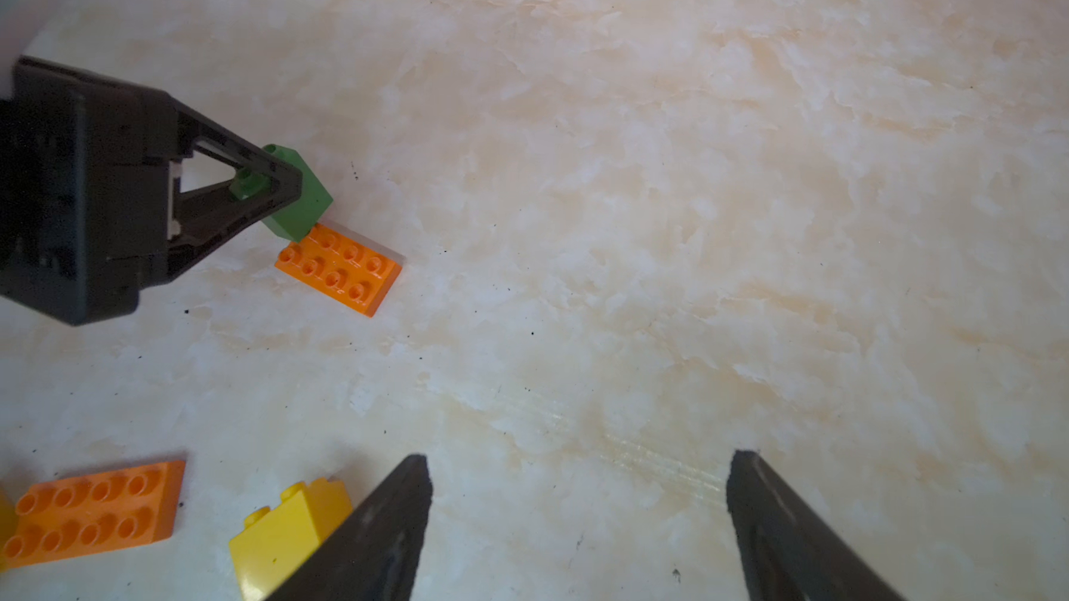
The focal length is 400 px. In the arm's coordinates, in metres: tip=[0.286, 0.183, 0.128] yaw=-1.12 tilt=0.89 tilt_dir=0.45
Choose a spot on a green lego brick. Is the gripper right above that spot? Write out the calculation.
Green lego brick: pixel (296, 219)
Spot straight below the gripper: (579, 462)
Error right in the picture ~ -0.157 m
Error up in the picture ~ 0.112 m
Picture right, in the arm's axes = (cos(yaw), sin(yaw)) = (cos(-1.12), sin(-1.12)) = (0.436, -0.900)
Picture up, in the arm's axes = (-sin(yaw), cos(yaw)) = (0.900, 0.436)
Move = error right * picture right + error up * picture up = -0.157 * (0.436, -0.900) + 0.112 * (0.900, 0.436) = (0.032, 0.190) m
New position = tip + move = (0.286, 0.183) + (0.032, 0.190) = (0.318, 0.373) m
Length of the move = sqrt(0.032**2 + 0.190**2) = 0.193 m
Lined up (within 0.02 m)? 0.193 >= 0.02, so no
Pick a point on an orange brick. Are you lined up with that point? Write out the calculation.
Orange brick: pixel (352, 273)
Spot straight below the gripper: (579, 462)
Error right in the picture ~ -0.130 m
Error up in the picture ~ 0.090 m
Picture right, in the arm's axes = (cos(yaw), sin(yaw)) = (cos(-1.12), sin(-1.12)) = (0.436, -0.900)
Picture up, in the arm's axes = (-sin(yaw), cos(yaw)) = (0.900, 0.436)
Move = error right * picture right + error up * picture up = -0.130 * (0.436, -0.900) + 0.090 * (0.900, 0.436) = (0.024, 0.156) m
New position = tip + move = (0.286, 0.183) + (0.024, 0.156) = (0.310, 0.339) m
Length of the move = sqrt(0.024**2 + 0.156**2) = 0.158 m
Lined up (within 0.02 m)? 0.158 >= 0.02, so no
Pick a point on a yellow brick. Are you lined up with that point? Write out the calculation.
Yellow brick: pixel (280, 537)
Spot straight below the gripper: (579, 462)
Error right in the picture ~ -0.121 m
Error up in the picture ~ -0.026 m
Picture right, in the arm's axes = (cos(yaw), sin(yaw)) = (cos(-1.12), sin(-1.12)) = (0.436, -0.900)
Picture up, in the arm's axes = (-sin(yaw), cos(yaw)) = (0.900, 0.436)
Move = error right * picture right + error up * picture up = -0.121 * (0.436, -0.900) + (-0.026) * (0.900, 0.436) = (-0.076, 0.098) m
New position = tip + move = (0.286, 0.183) + (-0.076, 0.098) = (0.210, 0.281) m
Length of the move = sqrt((-0.076)**2 + 0.098**2) = 0.124 m
Lined up (within 0.02 m)? 0.124 >= 0.02, so no
